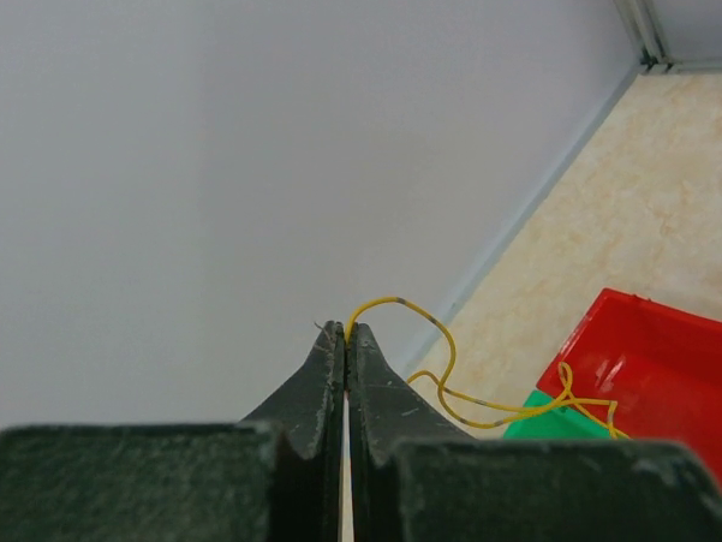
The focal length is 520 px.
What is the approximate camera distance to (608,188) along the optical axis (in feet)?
2.211

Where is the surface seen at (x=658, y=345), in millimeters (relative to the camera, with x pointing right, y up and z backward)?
(281, -70, -494)

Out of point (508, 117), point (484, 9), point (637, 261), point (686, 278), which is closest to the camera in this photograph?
point (686, 278)

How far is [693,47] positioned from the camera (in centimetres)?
74.2

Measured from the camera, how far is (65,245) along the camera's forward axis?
1.604 ft

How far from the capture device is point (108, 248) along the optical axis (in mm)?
509

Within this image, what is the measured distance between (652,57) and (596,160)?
8.59 inches

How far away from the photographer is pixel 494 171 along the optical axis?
2.360 feet

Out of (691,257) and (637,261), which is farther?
(637,261)

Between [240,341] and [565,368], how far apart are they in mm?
353

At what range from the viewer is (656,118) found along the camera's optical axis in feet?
2.272

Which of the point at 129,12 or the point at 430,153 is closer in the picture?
the point at 129,12

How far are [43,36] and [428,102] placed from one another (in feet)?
1.344

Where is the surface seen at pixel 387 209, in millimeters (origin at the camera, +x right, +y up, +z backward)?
(32, 77, -654)

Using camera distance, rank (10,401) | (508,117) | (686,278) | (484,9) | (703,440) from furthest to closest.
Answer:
(508,117)
(484,9)
(686,278)
(10,401)
(703,440)

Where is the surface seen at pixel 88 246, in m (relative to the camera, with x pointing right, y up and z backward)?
(-0.268, 0.023, -0.500)

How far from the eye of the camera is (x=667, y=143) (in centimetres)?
65.6

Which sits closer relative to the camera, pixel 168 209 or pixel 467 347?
pixel 168 209

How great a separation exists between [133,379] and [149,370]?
0.059ft

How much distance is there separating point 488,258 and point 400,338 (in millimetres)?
167

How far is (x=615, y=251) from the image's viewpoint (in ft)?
2.014

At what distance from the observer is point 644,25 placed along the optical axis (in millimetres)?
752

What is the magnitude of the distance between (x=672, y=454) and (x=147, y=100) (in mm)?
536
